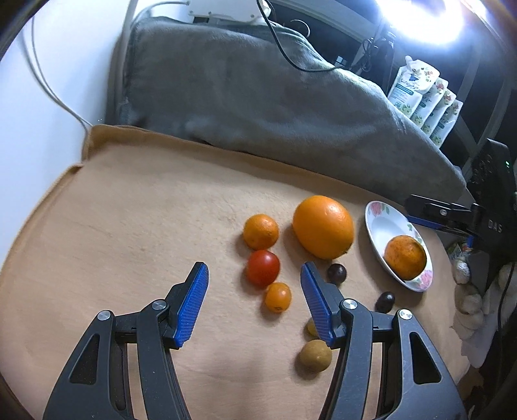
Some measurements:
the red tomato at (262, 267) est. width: 3.0 cm
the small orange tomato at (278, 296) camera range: 15.6 cm
